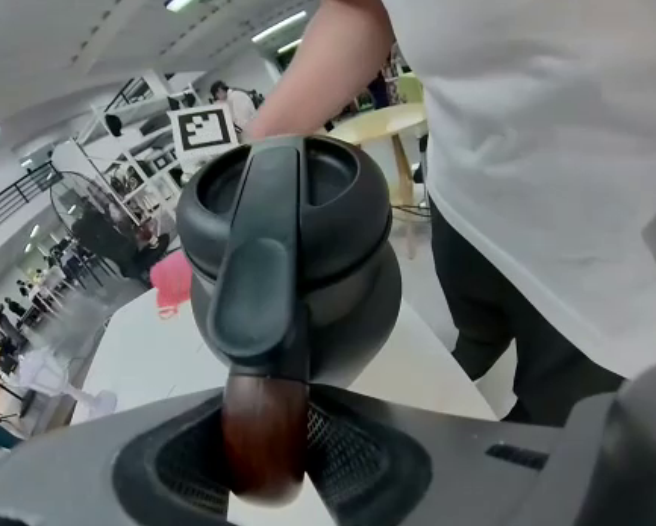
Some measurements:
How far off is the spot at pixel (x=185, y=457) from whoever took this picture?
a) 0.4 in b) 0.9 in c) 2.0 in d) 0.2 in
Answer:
c) 2.0 in
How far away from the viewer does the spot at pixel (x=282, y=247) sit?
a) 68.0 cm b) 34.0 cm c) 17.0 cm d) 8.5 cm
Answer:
d) 8.5 cm
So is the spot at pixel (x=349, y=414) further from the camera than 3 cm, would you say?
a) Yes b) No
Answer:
a) Yes
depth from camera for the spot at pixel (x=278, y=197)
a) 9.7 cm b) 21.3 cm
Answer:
a) 9.7 cm
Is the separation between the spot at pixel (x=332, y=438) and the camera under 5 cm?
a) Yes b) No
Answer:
b) No
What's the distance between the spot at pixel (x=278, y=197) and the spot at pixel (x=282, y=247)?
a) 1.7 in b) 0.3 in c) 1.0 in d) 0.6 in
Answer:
c) 1.0 in
